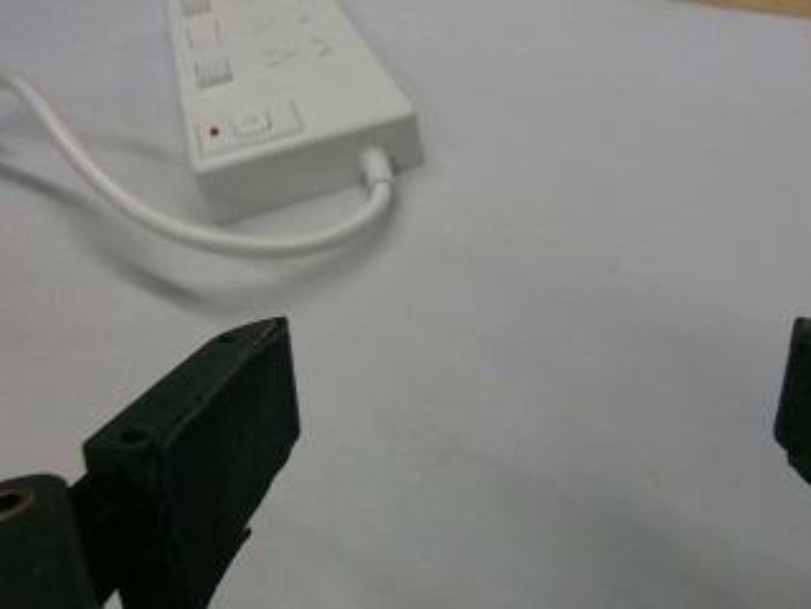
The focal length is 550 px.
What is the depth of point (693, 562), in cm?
12.4
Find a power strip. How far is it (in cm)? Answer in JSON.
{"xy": [295, 102], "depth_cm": 22.3}
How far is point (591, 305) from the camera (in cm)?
17.7
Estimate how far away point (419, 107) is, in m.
0.26
